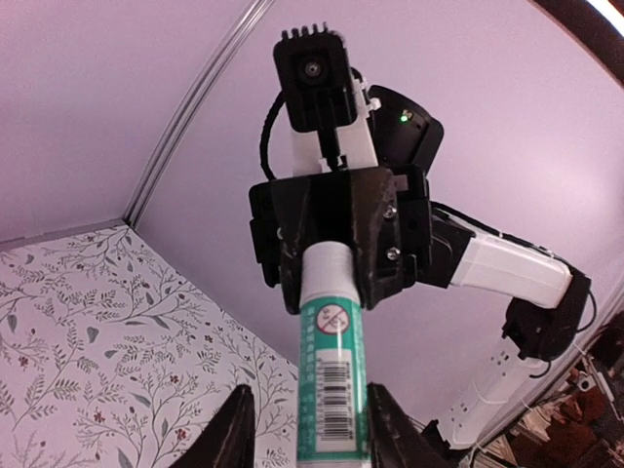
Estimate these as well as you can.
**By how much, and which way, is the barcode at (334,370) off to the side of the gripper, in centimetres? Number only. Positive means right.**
0.6

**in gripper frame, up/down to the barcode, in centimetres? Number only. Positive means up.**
1.9

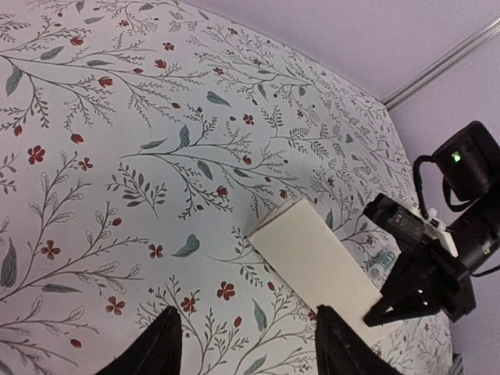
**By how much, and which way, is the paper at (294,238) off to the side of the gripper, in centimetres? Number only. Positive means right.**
3.9

